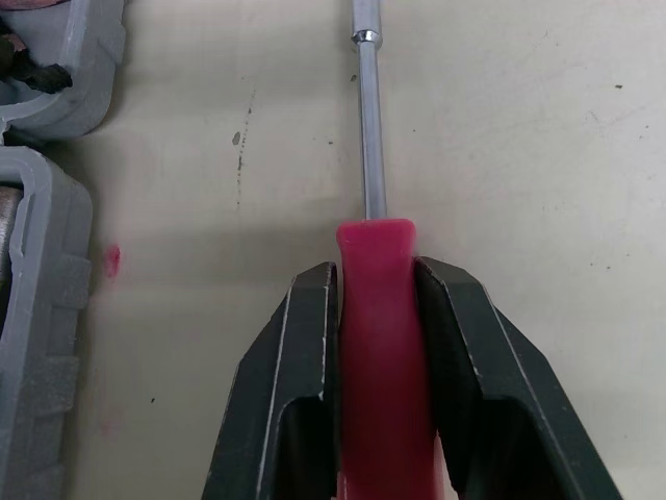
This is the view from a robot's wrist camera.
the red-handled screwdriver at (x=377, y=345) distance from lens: 8.2 centimeters
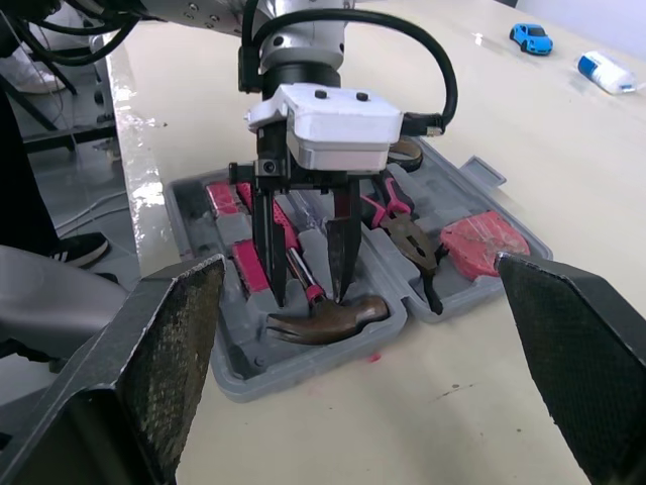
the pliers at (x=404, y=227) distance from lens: 30.0 centimeters
